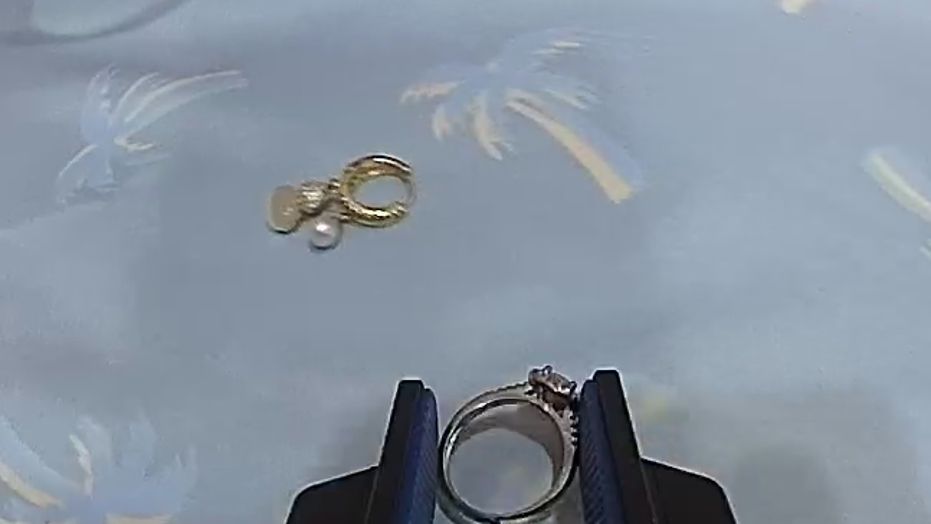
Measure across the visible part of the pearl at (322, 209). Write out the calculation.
Physical size ≈ 3.0 cm
Endpoints: (270, 228), (414, 178)
Size in pixels = √((414 − 270)² + (228 − 178)²) = 152 px
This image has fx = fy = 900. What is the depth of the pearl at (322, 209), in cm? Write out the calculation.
Distance = focal length × physical size ÷ size in pixels = 900 × 3.0 ÷ 152 = 17.8 cm
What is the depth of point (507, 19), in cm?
19.9
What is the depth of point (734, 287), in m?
0.147
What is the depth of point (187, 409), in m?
0.145
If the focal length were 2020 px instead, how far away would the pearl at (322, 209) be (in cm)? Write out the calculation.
Distance = focal length × physical size ÷ size in pixels = 2020 × 3.0 ÷ 152 = 39.9 cm
